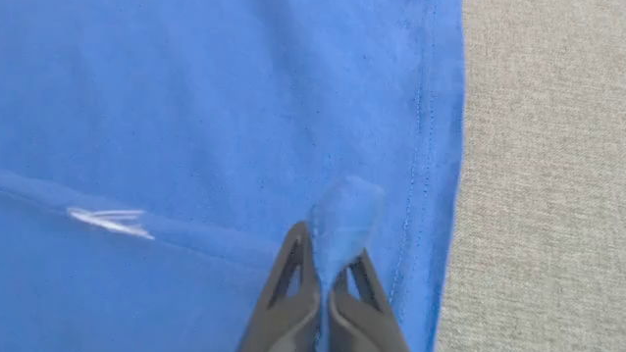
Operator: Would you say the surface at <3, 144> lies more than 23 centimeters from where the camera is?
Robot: no
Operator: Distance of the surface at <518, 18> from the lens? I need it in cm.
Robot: 23.9 centimeters
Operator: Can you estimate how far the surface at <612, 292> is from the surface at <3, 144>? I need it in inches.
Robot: 8.7 inches
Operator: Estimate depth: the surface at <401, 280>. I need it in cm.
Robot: 15.3 centimeters
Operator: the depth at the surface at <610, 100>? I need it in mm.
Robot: 206 millimeters
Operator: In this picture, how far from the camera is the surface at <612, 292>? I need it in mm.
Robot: 156 millimeters
